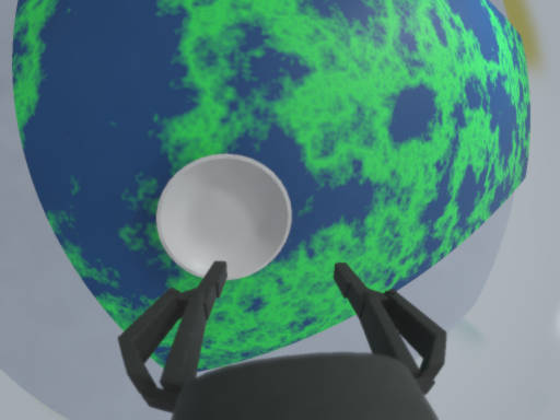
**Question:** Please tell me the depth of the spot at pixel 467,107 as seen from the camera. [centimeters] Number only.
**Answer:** 22.8

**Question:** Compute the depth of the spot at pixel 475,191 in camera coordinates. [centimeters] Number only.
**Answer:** 30.5

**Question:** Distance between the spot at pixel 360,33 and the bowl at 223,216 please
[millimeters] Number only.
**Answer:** 212

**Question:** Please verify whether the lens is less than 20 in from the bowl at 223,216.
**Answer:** Yep.

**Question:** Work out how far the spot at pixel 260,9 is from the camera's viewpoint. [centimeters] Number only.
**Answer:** 12.4

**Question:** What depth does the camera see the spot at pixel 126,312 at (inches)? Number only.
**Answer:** 7.1

